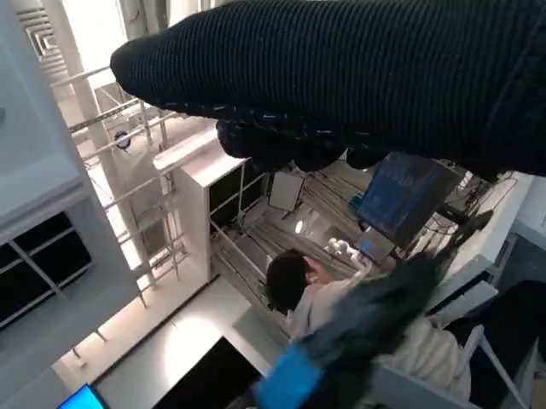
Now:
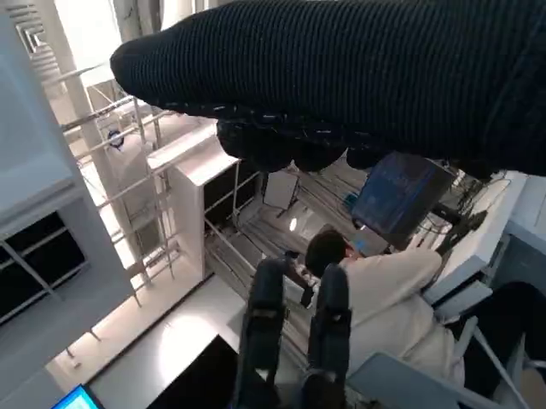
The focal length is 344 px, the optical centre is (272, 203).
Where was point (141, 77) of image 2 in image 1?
on the gripper
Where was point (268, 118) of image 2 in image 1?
on the gripper
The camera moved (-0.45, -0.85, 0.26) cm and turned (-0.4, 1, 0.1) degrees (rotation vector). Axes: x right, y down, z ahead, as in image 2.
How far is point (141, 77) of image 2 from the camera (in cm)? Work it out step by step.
Same point in image 1: it moves with the camera, so can't triangulate
Depth by eye ≈ 8.0 cm
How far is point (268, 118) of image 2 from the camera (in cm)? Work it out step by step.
Same point in image 1: it moves with the camera, so can't triangulate
Depth by eye ≈ 7.4 cm
